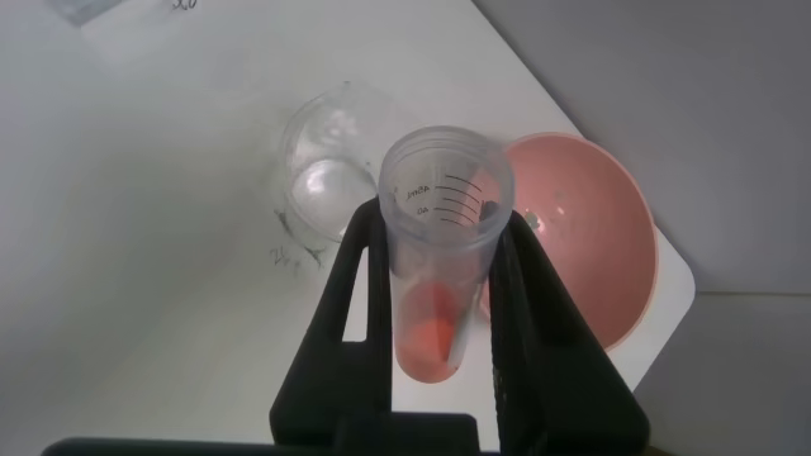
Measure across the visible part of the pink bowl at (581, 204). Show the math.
True size ≈ 14.0 cm
Opposite edges: (537, 134), (646, 308)
Apparent size = √((646 − 537)² + (308 − 134)²) = 205 px
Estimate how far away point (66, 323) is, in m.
0.246
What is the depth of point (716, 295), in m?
0.397
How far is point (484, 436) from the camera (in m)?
0.312
